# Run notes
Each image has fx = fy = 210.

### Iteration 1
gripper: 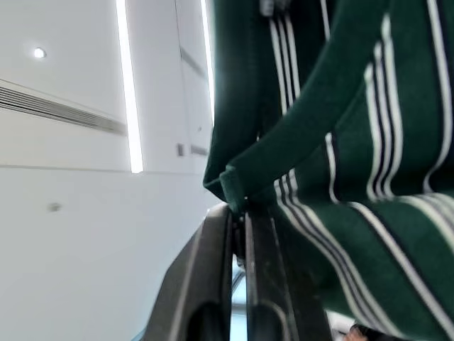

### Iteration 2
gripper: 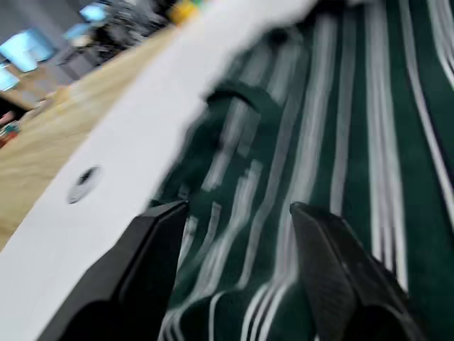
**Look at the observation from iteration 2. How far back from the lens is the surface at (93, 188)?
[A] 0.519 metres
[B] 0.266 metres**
B

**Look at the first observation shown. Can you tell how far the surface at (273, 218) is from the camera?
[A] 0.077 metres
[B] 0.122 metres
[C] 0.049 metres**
A

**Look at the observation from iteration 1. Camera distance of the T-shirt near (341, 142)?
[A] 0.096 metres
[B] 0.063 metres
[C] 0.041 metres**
A

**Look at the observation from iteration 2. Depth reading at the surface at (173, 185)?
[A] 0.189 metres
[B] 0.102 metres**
A

